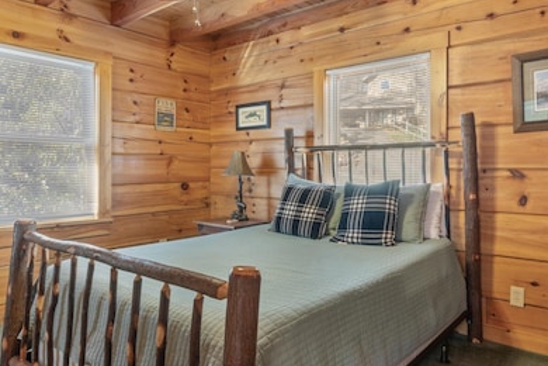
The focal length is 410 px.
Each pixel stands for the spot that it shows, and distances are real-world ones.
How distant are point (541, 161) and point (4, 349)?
115 inches

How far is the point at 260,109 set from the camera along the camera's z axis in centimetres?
378

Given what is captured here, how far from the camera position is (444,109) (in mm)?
2685

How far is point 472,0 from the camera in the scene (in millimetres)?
2565

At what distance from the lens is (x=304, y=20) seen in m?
3.44

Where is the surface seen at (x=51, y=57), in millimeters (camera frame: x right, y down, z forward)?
(-1656, -943, 3132)

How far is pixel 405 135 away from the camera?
116 inches

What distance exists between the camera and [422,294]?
200cm

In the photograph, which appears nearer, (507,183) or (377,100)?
(507,183)

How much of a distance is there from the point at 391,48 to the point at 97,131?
239cm

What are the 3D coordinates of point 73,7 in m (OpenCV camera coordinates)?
(-1.54, -1.36, 3.23)

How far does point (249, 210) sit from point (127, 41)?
72.0 inches

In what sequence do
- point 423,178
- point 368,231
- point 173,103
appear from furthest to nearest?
point 173,103 > point 423,178 > point 368,231

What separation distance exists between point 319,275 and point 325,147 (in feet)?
5.39

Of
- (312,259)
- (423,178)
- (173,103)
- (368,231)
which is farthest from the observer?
(173,103)

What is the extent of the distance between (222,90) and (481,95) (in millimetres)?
2430

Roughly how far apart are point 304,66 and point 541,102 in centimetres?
180

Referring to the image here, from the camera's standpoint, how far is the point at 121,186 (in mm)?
3551

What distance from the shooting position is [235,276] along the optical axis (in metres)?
1.02

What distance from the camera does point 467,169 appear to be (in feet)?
8.12

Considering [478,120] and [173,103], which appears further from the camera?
[173,103]

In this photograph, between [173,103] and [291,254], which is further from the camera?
[173,103]

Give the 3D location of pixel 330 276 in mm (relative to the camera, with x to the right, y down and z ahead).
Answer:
(240, 387, 1709)
